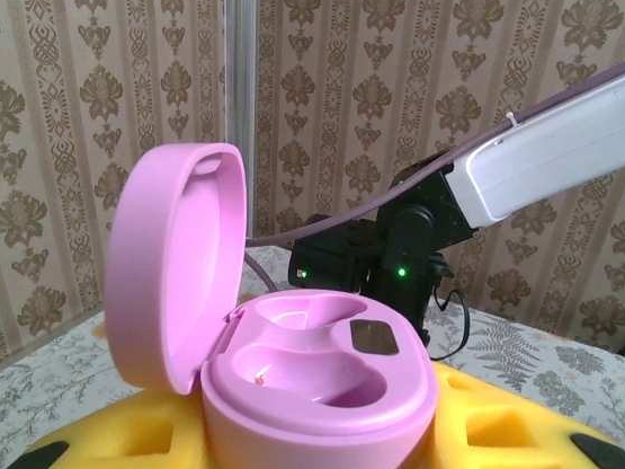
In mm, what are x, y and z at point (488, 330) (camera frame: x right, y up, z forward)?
(263, -144, 658)

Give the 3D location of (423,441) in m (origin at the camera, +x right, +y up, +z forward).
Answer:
(0.017, -0.031, 0.065)

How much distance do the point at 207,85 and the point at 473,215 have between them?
23.31 inches

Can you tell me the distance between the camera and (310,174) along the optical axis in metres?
0.84

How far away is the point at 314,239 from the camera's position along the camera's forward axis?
0.39 metres

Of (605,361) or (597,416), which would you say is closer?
(597,416)

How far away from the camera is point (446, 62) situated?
0.65 m

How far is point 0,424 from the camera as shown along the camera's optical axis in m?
0.46

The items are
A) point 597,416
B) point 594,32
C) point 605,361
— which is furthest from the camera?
point 605,361

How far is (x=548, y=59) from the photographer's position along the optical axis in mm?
594

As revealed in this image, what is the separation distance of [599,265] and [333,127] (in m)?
0.47

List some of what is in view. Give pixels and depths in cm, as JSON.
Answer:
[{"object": "open pink oval charging case", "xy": [317, 380], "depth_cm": 7.6}]

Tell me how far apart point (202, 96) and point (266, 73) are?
127 millimetres

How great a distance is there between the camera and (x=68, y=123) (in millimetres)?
558

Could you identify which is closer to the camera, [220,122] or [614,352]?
[614,352]

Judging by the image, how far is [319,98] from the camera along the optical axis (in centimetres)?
77.1

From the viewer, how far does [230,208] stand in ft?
0.35

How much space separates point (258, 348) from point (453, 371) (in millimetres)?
36
